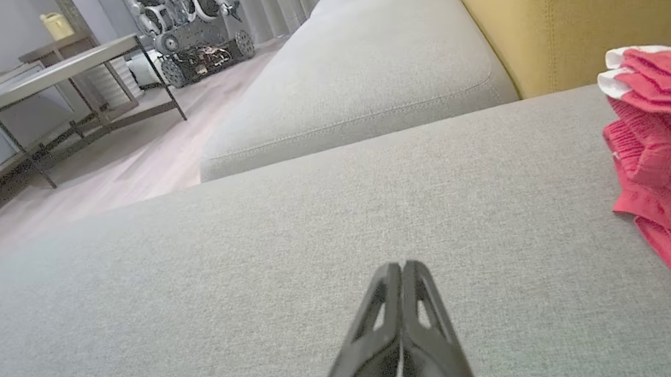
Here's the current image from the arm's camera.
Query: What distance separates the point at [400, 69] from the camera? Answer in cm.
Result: 72.9 cm
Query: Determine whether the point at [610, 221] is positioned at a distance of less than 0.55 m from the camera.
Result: Yes
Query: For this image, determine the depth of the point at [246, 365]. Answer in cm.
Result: 26.0 cm
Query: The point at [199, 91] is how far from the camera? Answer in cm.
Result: 305.7 cm
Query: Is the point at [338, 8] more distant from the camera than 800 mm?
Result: Yes
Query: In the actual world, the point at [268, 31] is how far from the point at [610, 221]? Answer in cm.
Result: 395.7 cm
